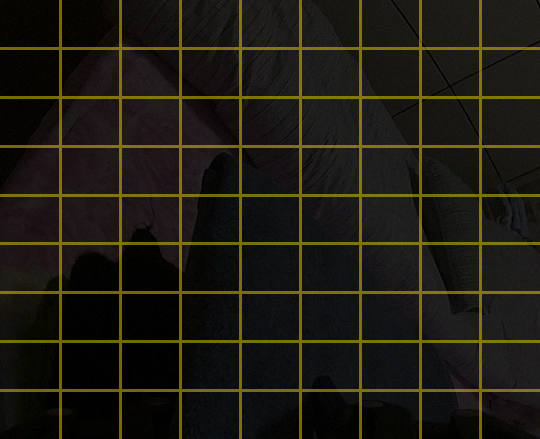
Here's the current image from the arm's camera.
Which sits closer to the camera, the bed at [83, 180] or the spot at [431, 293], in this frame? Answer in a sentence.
The bed at [83, 180] is the nearer one.
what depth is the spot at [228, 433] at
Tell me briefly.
Roughly 3.6 inches from the viewpoint.
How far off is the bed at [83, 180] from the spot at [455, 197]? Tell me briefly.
~35.3 inches
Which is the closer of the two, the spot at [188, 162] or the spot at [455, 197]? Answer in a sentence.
The spot at [188, 162] is the nearer one.
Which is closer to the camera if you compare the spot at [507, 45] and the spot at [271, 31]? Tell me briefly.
Looks like the spot at [271, 31].
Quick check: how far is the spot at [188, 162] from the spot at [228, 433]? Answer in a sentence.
The distance is about 18.9 inches.
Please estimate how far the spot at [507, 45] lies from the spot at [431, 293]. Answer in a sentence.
My estimate is 60.3 inches.
